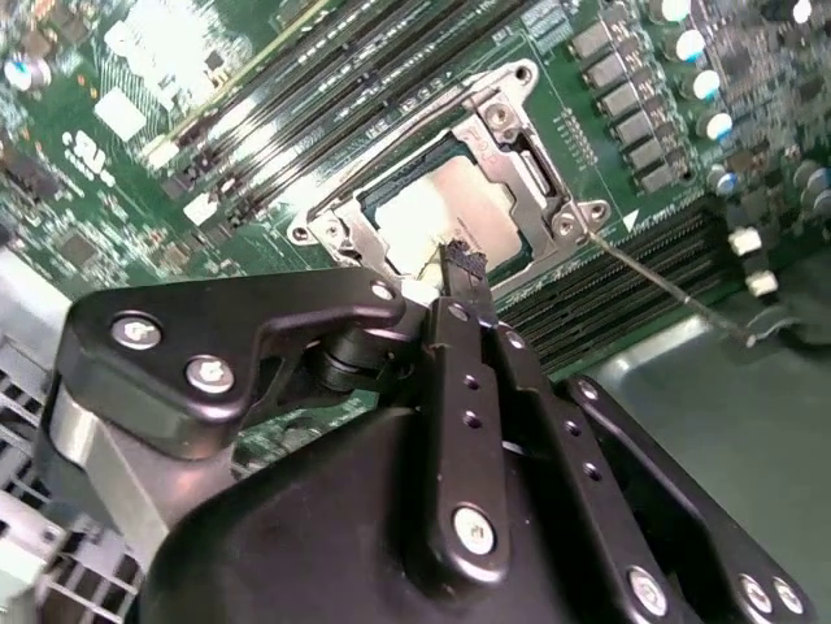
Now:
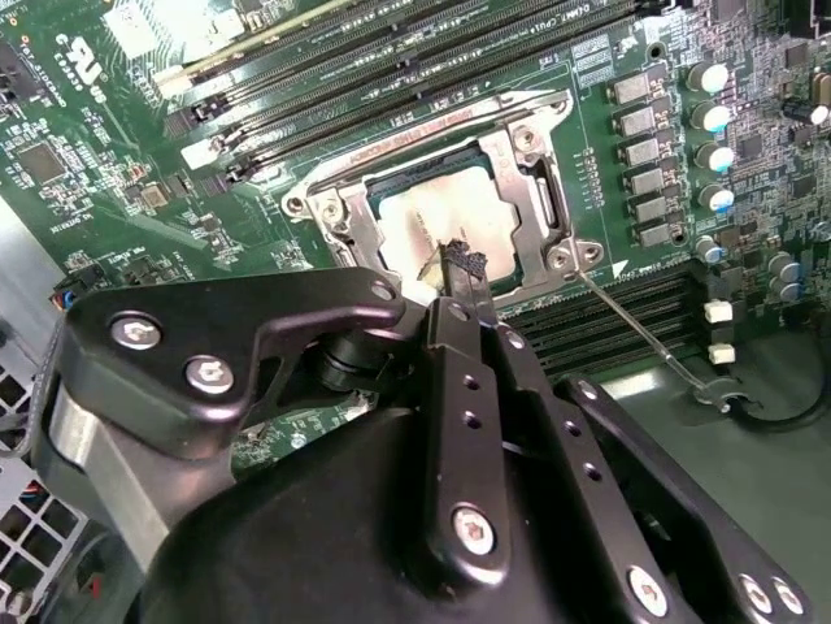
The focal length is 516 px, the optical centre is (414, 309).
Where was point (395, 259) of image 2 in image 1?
[403, 263]
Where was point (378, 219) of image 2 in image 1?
[377, 228]
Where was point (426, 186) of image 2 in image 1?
[414, 187]
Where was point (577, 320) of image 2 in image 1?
[600, 282]
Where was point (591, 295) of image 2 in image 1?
[608, 254]
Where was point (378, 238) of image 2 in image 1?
[382, 247]
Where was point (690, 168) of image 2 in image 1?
[678, 102]
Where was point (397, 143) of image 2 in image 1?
[377, 153]
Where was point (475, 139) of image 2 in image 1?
[449, 130]
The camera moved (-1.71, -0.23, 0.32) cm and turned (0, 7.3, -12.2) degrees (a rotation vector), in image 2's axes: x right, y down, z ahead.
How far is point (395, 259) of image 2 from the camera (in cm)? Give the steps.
In image 1: (403, 263)
Lens distortion: small
Without the rotation = (403, 263) rotated by (0, -7.3, 12.2) degrees = (347, 254)
Shift in x = 347 - 395 = -48 px
Pixels from centre = 347 - 414 = -67 px
Depth = (focal length * move right - pixels from centre * move ahead) / shift = (516 * (-1.71) - (-67) * 0.32) / (-48) = (-882.36 - (-21.44)) / (-48) = -860.92 / (-48) = 17.9 cm
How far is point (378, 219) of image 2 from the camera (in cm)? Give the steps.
In image 1: (377, 228)
Lens distortion: small
Without the rotation = (377, 228) rotated by (0, -7.3, 12.2) degrees = (329, 214)
Shift in x = 329 - 378 = -49 px
Pixels from centre = 329 - 414 = -85 px
Depth = (focal length * move right - pixels from centre * move ahead) / shift = (516 * (-1.71) - (-85) * 0.32) / (-49) = (-882.36 - (-27.2)) / (-49) = -855.16 / (-49) = 17.5 cm
